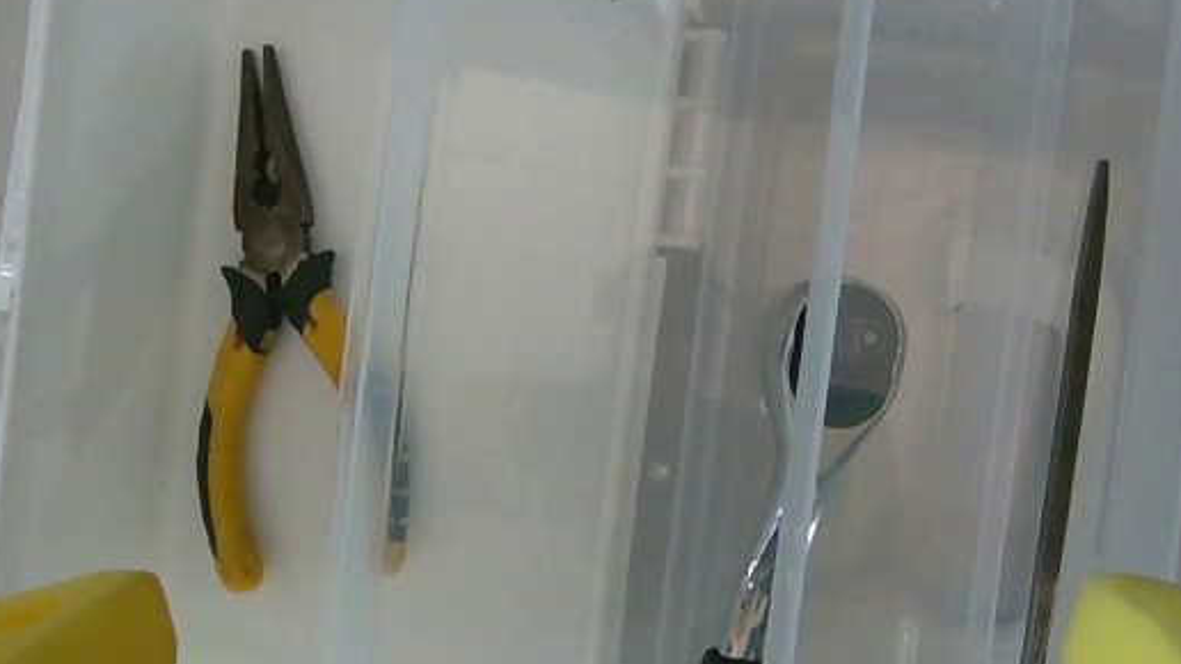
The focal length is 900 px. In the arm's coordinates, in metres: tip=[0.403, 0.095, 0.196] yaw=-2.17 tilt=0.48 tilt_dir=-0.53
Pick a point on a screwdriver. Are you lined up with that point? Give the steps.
Screwdriver: at (1058, 481)
Where the gripper would land: (639, 420)
Error right in the image: about 0.073 m
Error up in the image: about 0.003 m
Image right, in the arm's axes = (cos(yaw), sin(yaw)) = (cos(-2.17), sin(-2.17)) = (-0.564, -0.826)
Image up, in the arm's axes = (-sin(yaw), cos(yaw)) = (0.826, -0.564)
Move = error right * image right + error up * image up = 0.073 * (-0.564, -0.826) + 0.003 * (0.826, -0.564) = (-0.039, -0.062) m
Goal = tip + move = (0.403, 0.095) + (-0.039, -0.062) = (0.364, 0.033) m
Distance to move = sqrt((-0.039)^2 + (-0.062)^2) = 0.073 m
Lined up (within 0.02 m)? 0.073 >= 0.02, so no
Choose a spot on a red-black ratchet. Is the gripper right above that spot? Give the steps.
Red-black ratchet: at (829, 378)
Where the gripper would land: (639, 420)
Error right in the image: about 0.036 m
Error up in the image: about 0.020 m
Image right, in the arm's axes = (cos(yaw), sin(yaw)) = (cos(-2.17), sin(-2.17)) = (-0.564, -0.826)
Image up, in the arm's axes = (-sin(yaw), cos(yaw)) = (0.826, -0.564)
Move = error right * image right + error up * image up = 0.036 * (-0.564, -0.826) + 0.020 * (0.826, -0.564) = (-0.004, -0.041) m
Goal = tip + move = (0.403, 0.095) + (-0.004, -0.041) = (0.399, 0.054) m
Distance to move = sqrt((-0.004)^2 + (-0.041)^2) = 0.041 m
Lined up (within 0.02 m)? 0.041 >= 0.02, so no
